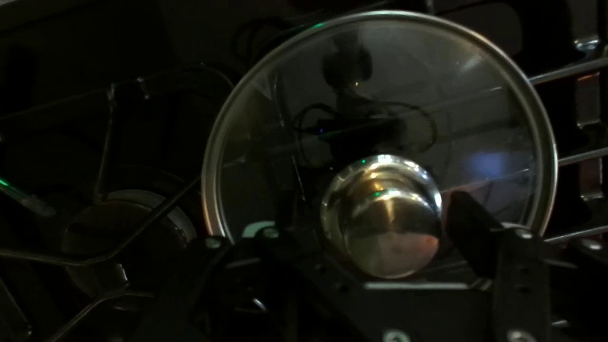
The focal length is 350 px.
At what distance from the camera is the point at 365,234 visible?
152 millimetres

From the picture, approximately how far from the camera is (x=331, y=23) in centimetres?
16.8

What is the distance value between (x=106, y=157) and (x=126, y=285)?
86 mm

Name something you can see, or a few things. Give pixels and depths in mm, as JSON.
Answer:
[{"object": "knob", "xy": [390, 232], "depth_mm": 152}]

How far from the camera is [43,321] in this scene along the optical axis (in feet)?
0.906

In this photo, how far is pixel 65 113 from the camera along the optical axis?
222 mm

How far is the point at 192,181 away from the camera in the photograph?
0.203 metres

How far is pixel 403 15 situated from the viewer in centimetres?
16.5

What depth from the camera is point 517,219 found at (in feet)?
0.668

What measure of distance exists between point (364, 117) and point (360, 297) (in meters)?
0.128

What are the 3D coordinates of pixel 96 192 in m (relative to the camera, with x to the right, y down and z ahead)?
(-0.124, 0.012, 0.205)

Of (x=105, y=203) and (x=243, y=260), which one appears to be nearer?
(x=243, y=260)

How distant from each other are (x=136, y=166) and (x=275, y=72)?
0.458ft

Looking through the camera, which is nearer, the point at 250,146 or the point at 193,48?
the point at 250,146

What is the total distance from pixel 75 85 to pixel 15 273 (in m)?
0.156

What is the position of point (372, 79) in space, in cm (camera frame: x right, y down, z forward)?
(3.5, -4.9, 18.4)

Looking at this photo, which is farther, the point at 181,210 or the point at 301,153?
the point at 181,210

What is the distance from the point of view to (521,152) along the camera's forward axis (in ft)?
0.633
